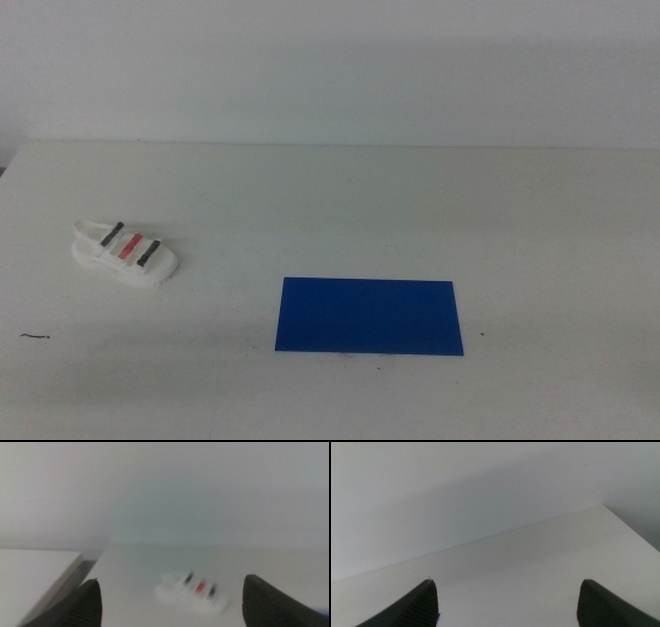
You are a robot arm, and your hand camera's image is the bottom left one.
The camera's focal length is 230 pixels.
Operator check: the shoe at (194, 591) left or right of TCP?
Right

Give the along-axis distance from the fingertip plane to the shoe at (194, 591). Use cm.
Around 26.7 cm

